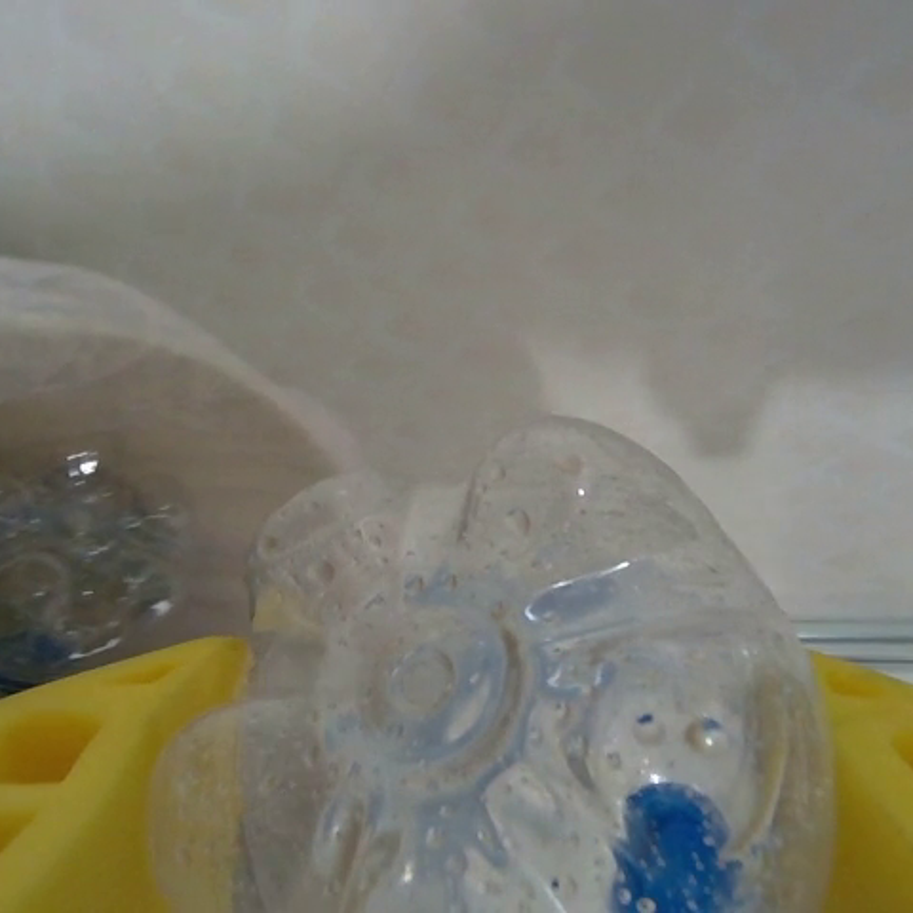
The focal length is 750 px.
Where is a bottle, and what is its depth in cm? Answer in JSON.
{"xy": [505, 752], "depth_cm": 6.8}
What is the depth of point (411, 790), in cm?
6.7
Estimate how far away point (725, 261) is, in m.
0.363
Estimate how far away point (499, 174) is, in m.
0.346
